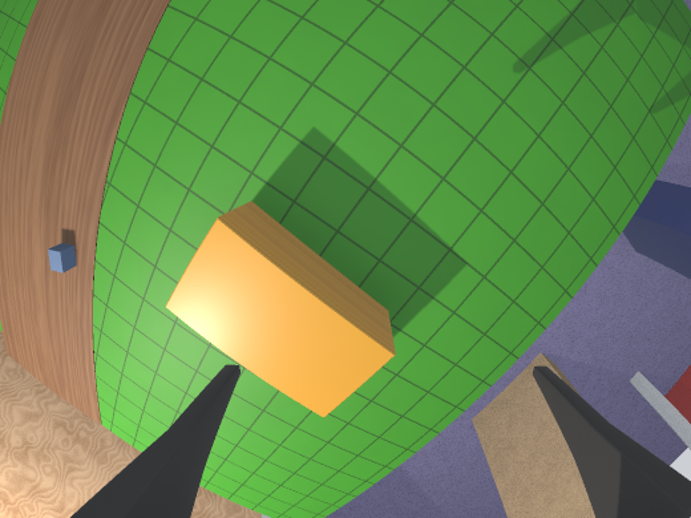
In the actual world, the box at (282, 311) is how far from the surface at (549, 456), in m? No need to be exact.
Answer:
1.29
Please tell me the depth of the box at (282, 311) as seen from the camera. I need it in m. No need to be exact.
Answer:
0.20
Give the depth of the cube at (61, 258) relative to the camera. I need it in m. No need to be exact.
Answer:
0.24
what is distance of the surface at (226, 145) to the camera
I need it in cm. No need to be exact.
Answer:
23
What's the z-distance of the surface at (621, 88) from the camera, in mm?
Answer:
194
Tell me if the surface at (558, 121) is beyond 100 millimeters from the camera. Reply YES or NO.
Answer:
YES
